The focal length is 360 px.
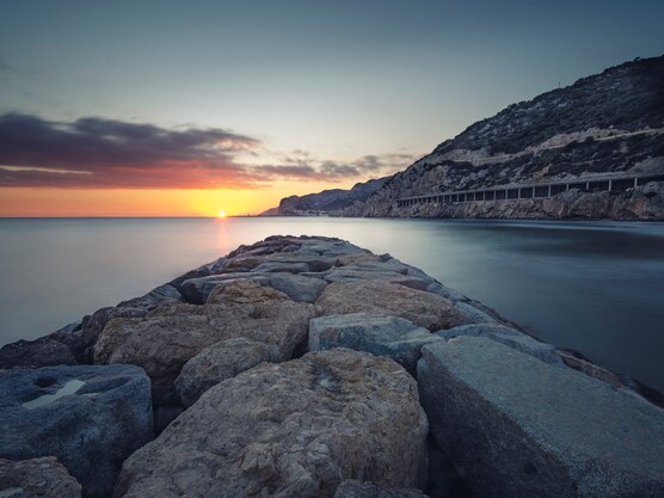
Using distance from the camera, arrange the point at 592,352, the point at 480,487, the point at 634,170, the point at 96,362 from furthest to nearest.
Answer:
the point at 634,170
the point at 592,352
the point at 96,362
the point at 480,487

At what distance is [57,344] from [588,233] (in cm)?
3834

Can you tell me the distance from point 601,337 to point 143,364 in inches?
308

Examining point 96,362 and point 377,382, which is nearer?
point 377,382

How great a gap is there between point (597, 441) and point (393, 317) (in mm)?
1940

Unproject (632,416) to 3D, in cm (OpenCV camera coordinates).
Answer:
(172, 96, 216)

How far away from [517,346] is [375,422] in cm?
205

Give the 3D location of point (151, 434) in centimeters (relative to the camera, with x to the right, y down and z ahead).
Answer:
(-123, 125, 240)

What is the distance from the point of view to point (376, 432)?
6.54 ft

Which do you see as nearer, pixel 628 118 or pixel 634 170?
pixel 634 170

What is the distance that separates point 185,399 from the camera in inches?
106

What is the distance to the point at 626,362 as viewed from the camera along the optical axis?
593cm

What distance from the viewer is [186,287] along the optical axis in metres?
6.23

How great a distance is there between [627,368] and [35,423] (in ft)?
23.9

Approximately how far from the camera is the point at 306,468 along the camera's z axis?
1.63 meters

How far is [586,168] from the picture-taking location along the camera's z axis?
56303mm

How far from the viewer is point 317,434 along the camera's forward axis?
6.09 ft

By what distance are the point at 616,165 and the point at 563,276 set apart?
50754 millimetres

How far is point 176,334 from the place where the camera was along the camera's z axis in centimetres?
327

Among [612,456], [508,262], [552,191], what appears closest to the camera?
[612,456]

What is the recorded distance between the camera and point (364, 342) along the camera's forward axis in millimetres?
3171

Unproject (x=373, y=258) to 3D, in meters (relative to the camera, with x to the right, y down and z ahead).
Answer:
(1.01, 0.24, 9.09)

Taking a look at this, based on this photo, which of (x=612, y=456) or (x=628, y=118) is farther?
(x=628, y=118)
